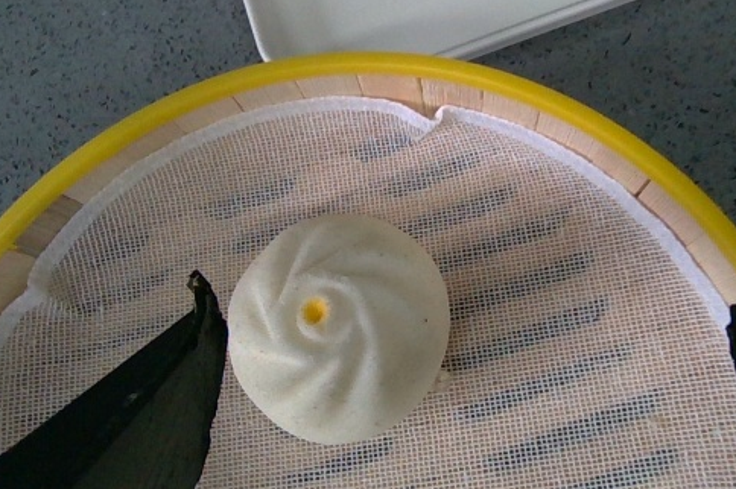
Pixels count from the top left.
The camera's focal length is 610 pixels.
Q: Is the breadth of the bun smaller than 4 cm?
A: No
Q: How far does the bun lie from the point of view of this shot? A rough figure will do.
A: Approx. 14 cm
